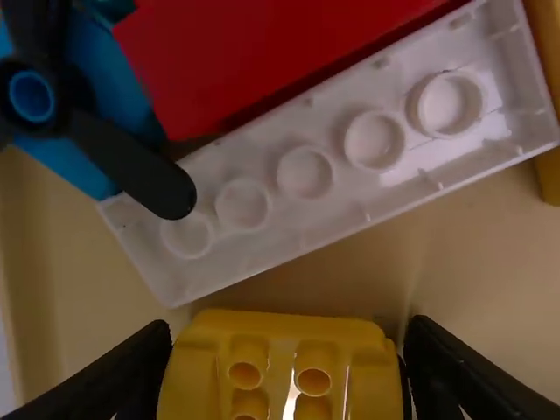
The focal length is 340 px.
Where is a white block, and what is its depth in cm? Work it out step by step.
Pixel: (324, 167)
Endpoints: (123, 247), (539, 62)
Apparent size = sqrt((539 - 123)^2 + (247 - 62)^2) = 455 px
True size ≈ 9.6 cm
Distance = focal length * true size / apparent size = 340 * 9.6 / 455 = 7.2 cm
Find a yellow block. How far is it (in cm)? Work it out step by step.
Pixel: (279, 377)
Endpoints: (168, 364), (397, 364)
Apparent size = 397 - 168 = 229 px
True size ≈ 5.3 cm
Distance = focal length * true size / apparent size = 340 * 5.3 / 229 = 7.9 cm
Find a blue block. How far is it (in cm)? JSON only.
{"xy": [105, 70], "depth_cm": 6.6}
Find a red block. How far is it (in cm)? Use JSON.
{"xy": [262, 52], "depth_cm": 5.1}
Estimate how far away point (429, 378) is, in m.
0.08
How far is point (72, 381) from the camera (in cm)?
6.2
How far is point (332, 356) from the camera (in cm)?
8.0
